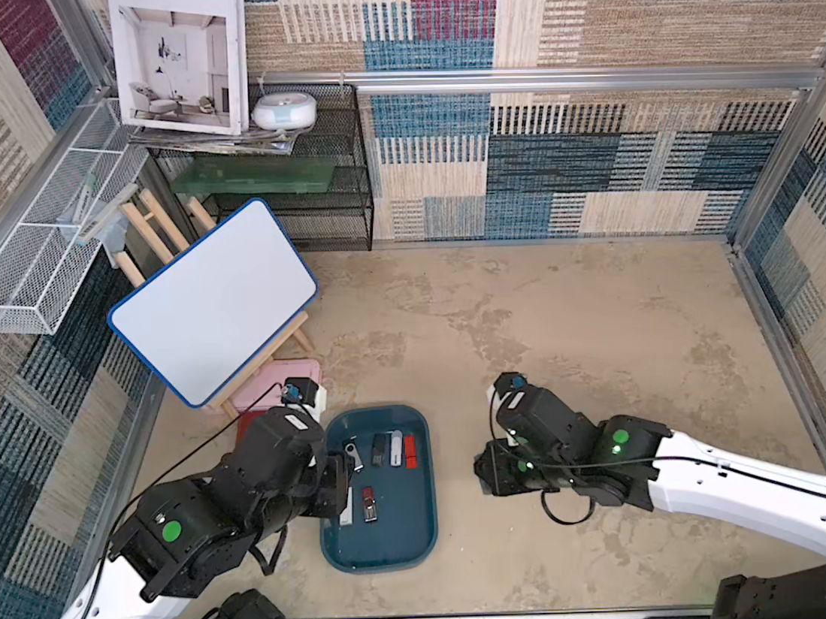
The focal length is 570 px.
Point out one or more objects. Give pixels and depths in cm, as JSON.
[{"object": "white lavender usb drive", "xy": [396, 441], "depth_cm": 93.9}, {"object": "red usb flash drive", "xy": [413, 461], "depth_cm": 91.1}, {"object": "green board on shelf", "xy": [205, 173], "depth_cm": 101.2}, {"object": "white wire basket", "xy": [24, 291], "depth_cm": 70.9}, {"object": "teal plastic storage tray", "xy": [403, 537], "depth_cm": 83.7}, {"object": "black wire mesh shelf", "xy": [320, 197], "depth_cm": 117.1}]
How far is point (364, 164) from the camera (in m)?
1.086
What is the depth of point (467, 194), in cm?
118.6
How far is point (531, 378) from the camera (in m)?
1.024
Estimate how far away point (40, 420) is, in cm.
79.8
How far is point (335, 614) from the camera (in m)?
0.783
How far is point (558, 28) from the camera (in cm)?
91.3
